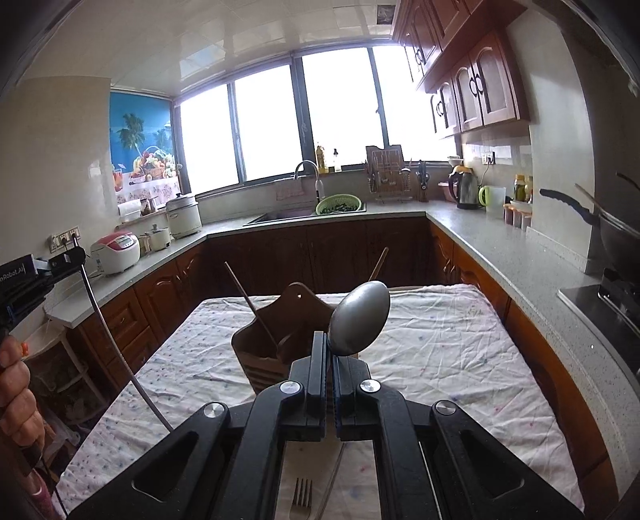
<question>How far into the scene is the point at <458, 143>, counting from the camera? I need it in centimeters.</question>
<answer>~168 centimetres</answer>
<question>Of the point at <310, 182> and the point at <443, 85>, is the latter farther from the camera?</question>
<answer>nope</answer>
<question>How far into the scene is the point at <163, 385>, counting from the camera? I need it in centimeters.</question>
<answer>~38 centimetres</answer>
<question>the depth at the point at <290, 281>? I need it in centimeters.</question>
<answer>~162 centimetres</answer>
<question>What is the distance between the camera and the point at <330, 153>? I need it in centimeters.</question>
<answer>~180 centimetres</answer>
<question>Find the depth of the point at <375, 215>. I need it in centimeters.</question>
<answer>~135 centimetres</answer>
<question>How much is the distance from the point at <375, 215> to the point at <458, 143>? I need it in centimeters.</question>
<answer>~122 centimetres</answer>
